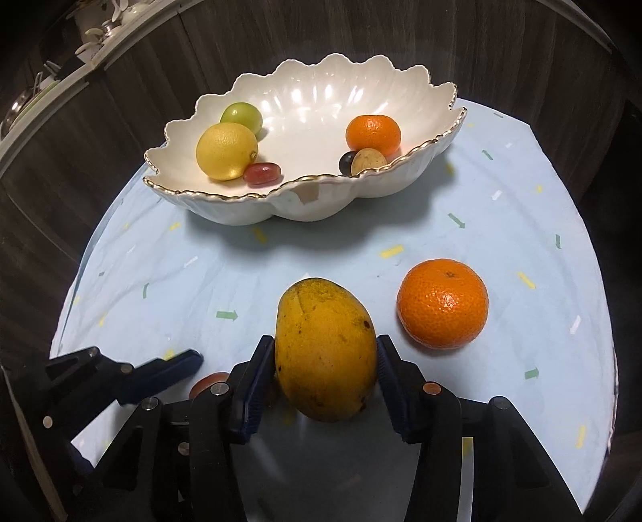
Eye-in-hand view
Give me the width of the mango at pixel column 326, row 343, please. Measure in centimetres.
4.5
As seen in the photo, which lies farther from the camera: the mango at pixel column 326, row 343 or the white scalloped bowl at pixel column 308, row 106?
white scalloped bowl
